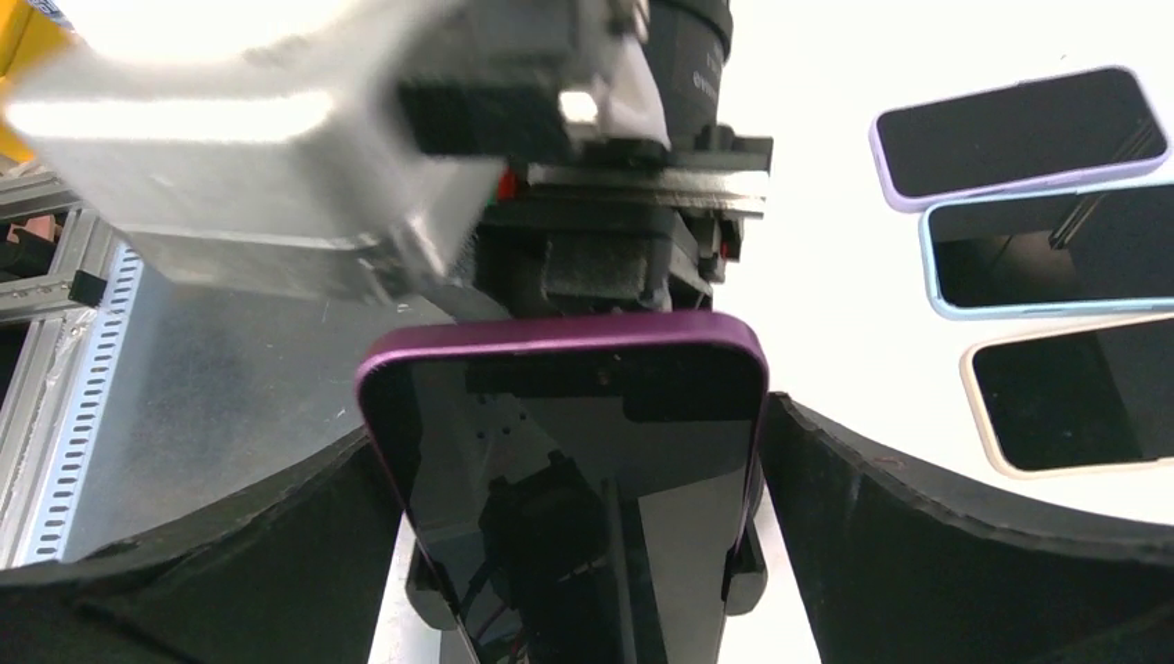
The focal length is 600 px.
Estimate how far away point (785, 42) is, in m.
0.45
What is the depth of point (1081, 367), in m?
0.32
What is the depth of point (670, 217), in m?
0.11
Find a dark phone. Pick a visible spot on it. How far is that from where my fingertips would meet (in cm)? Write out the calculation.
Where the fingertips would meet: at (582, 408), depth: about 14.9 cm
Dark phone: at (1077, 386), depth: about 31.7 cm
Ahead = object depth - fingertip depth = 31.7 - 14.9 = 16.8 cm
Right of the fingertips: about 26.4 cm
Down from the fingertips: about 0.9 cm
Straight-line distance = sqrt(ahead^2 + right^2 + down^2) = sqrt(16.8^2 + 26.4^2 + 0.9^2) = 31.3 cm
